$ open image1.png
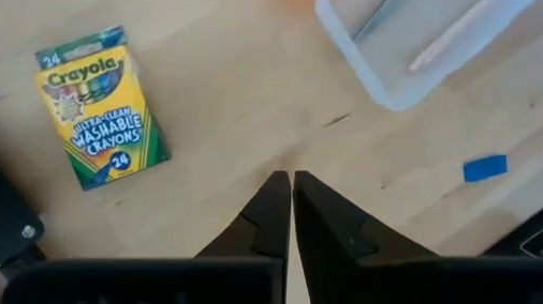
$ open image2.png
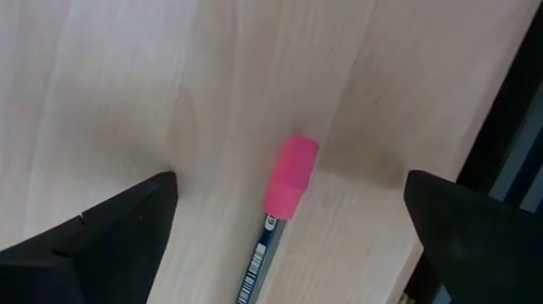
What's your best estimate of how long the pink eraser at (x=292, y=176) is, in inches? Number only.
1.1
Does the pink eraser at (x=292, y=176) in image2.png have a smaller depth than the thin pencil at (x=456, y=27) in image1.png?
yes
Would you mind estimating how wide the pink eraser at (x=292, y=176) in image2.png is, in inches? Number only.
0.5
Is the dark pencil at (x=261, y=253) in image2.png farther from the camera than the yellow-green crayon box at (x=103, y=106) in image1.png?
no
